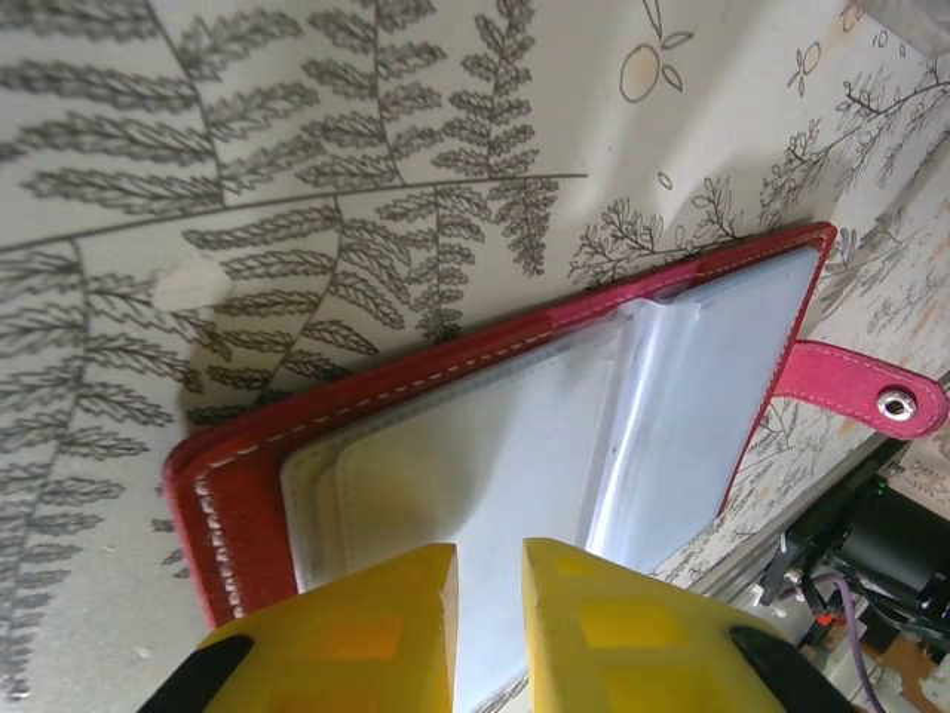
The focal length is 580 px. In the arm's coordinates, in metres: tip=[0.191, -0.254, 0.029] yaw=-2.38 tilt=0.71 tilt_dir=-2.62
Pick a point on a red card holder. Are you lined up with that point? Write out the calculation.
Red card holder: at (223, 474)
Where the gripper would land if lowered straight down: (460, 538)
Gap right in the image ~ -0.031 m
Gap up in the image ~ 0.034 m
Image right, in the arm's axes = (cos(yaw), sin(yaw)) = (cos(-2.38), sin(-2.38)) = (-0.724, -0.690)
Image up, in the arm's axes = (-sin(yaw), cos(yaw)) = (0.690, -0.724)
Move = gap right * image right + gap up * image up = -0.031 * (-0.724, -0.690) + 0.034 * (0.690, -0.724) = (0.046, -0.003) m
Goal = tip + move = (0.191, -0.254) + (0.046, -0.003) = (0.237, -0.257) m
Length of the move = sqrt(0.046**2 + (-0.003)**2) = 0.046 m
Lined up (within 0.02 m)? 0.046 >= 0.02, so no
